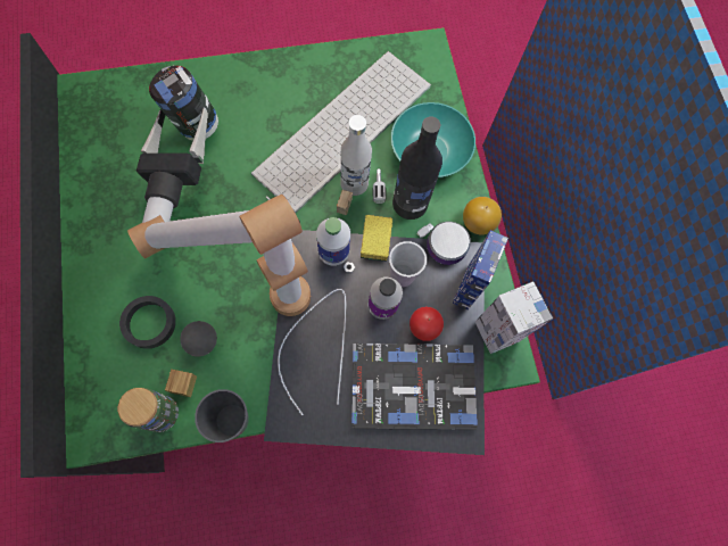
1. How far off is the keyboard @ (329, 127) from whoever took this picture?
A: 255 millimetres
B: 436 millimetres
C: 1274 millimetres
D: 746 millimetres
C
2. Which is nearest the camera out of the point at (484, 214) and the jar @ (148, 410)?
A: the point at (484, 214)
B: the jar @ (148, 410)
B
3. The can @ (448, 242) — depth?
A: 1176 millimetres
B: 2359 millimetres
A
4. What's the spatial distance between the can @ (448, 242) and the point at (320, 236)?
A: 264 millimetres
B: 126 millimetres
A
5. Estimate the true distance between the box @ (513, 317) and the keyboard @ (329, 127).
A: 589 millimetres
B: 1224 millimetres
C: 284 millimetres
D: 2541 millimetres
A
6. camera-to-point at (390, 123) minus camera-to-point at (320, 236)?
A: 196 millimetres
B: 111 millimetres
A
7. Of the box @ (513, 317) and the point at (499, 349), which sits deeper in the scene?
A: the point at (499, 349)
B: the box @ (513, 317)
A
